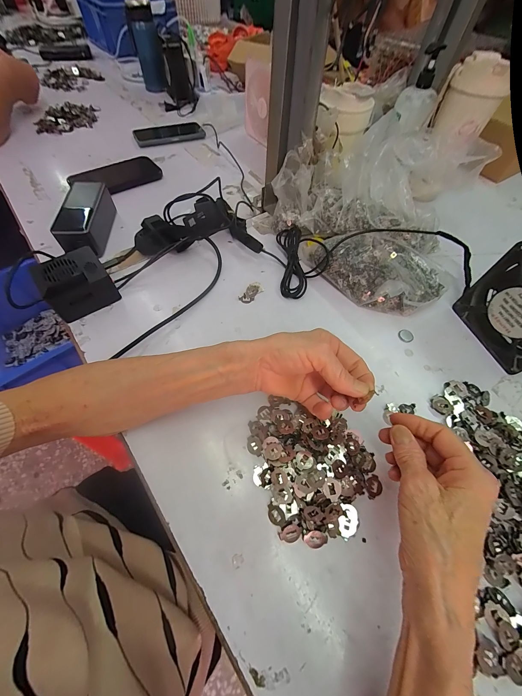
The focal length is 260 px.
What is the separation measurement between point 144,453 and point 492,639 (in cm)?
33.1

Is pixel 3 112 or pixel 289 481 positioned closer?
pixel 289 481

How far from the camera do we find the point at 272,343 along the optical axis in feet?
0.754

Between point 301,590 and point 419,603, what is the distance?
0.096 metres

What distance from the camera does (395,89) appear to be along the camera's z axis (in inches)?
21.79

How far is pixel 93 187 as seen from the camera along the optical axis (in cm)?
43.2

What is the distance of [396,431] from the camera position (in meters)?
0.235

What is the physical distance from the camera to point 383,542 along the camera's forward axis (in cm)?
23.8

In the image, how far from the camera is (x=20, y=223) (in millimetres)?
447

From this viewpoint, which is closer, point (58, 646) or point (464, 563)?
point (464, 563)

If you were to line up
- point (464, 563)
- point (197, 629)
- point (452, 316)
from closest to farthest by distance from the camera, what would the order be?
point (464, 563), point (197, 629), point (452, 316)

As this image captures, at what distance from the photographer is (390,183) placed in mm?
390

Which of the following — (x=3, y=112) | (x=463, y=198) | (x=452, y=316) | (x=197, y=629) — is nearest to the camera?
(x=197, y=629)

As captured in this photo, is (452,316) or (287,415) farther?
(452,316)

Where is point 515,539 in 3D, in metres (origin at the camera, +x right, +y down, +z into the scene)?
(0.232, 0.174, 0.238)

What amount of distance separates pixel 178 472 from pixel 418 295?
1.243 ft

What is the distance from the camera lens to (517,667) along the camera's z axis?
197 mm

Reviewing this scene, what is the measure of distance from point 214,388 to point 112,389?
9.3cm

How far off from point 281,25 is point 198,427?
505mm

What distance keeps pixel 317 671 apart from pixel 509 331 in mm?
392

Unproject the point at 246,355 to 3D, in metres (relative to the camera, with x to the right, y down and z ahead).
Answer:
(-0.013, 0.007, 0.231)

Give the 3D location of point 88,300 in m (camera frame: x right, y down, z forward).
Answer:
(-0.223, -0.062, 0.338)

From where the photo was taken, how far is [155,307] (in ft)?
1.198
